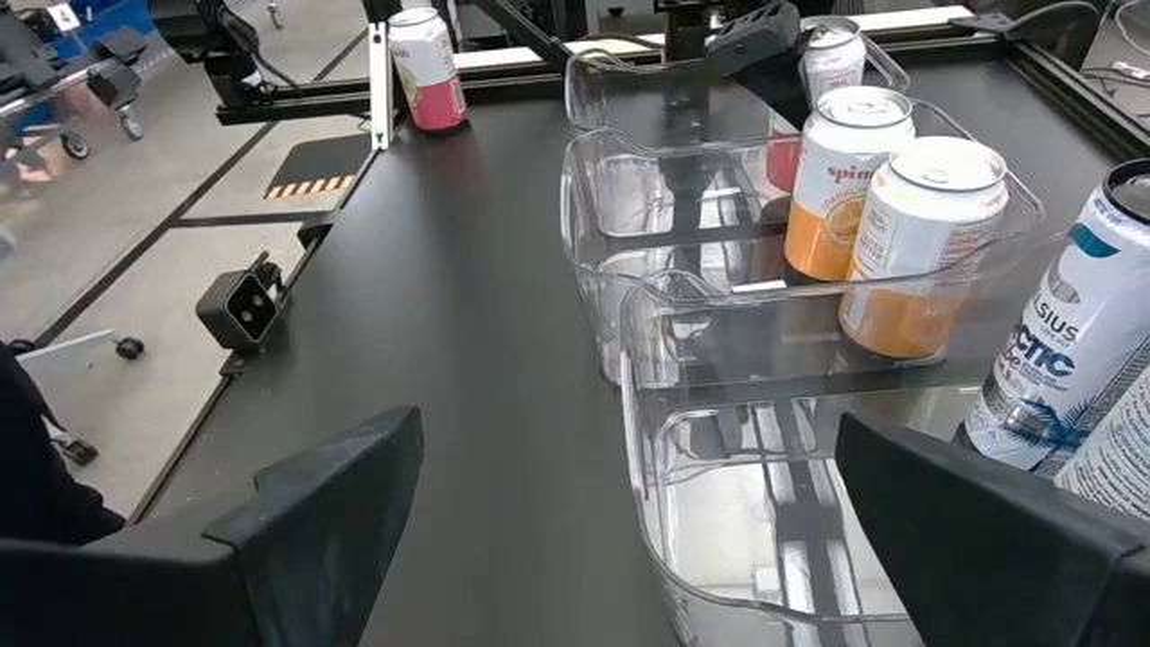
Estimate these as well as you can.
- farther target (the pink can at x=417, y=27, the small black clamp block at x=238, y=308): The pink can.
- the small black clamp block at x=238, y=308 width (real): 5.3 cm.
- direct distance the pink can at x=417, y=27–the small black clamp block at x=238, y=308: 39.1 cm.
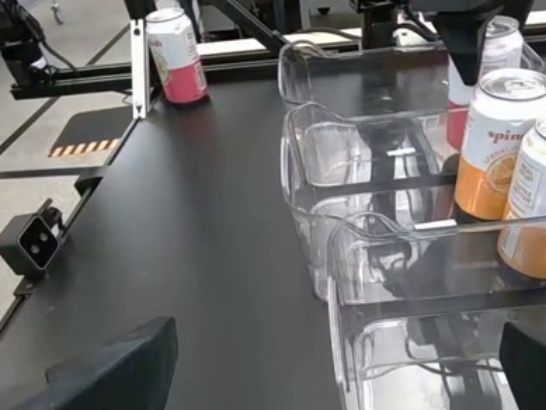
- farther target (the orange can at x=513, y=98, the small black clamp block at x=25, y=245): The small black clamp block.
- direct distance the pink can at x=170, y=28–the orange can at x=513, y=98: 50.0 cm.
